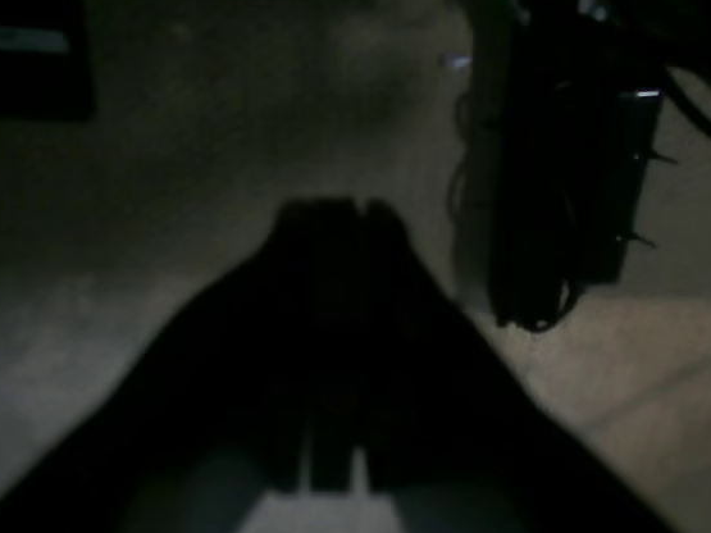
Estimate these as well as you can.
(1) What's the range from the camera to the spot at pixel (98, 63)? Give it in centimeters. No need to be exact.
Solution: 64
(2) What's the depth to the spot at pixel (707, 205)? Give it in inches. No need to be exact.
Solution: 30
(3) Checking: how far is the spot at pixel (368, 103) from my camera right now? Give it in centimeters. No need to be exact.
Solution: 66
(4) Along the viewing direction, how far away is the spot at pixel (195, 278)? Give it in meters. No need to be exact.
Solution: 0.77
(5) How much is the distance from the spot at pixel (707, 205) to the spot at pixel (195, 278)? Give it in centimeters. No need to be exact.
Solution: 55
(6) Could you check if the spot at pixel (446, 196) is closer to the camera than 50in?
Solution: Yes.
